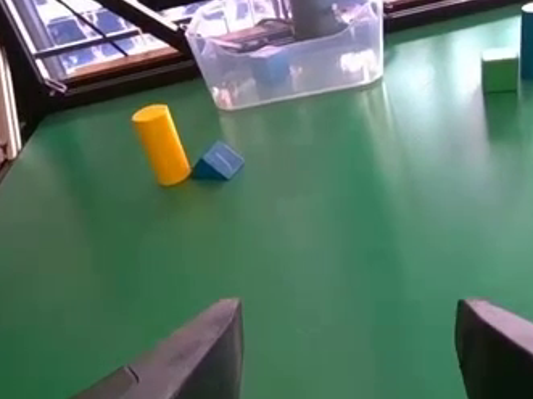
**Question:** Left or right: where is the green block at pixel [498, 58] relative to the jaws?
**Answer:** right

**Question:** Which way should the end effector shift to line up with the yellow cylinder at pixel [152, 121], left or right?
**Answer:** left

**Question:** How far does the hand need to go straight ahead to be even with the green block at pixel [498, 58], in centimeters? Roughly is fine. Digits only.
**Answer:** 40

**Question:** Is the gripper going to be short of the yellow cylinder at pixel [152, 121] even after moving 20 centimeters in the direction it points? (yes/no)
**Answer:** Yes

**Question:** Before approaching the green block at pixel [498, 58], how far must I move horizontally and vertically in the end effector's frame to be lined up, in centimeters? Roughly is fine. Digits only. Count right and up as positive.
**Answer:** (16, 4)

